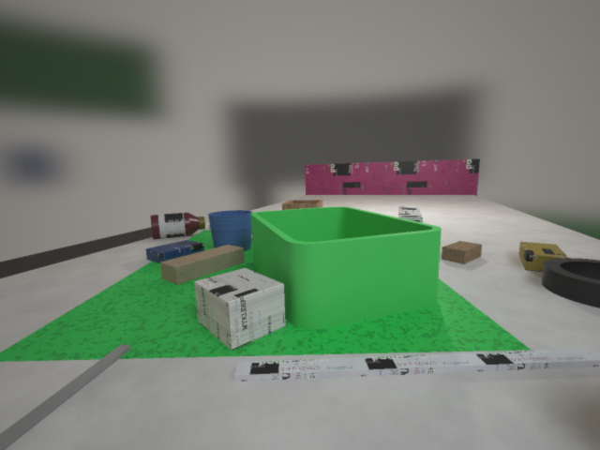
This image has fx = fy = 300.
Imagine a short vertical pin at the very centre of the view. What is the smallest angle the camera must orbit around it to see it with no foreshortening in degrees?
10°
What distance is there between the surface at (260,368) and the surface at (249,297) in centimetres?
5.5 cm
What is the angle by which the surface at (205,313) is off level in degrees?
90°
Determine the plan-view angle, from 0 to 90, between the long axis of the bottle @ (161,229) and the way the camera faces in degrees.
66°
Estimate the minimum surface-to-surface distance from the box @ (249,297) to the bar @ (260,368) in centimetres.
2.2 cm
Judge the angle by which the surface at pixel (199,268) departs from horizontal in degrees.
90°
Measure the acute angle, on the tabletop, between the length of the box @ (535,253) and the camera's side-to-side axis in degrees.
59°
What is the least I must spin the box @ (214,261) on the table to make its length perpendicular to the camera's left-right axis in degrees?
38°
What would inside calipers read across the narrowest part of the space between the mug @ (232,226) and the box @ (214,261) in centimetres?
3.2 cm
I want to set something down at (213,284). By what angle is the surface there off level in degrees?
0°
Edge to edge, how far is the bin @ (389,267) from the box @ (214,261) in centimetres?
1.5 cm
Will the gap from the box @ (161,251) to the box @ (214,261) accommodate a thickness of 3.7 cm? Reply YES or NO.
YES
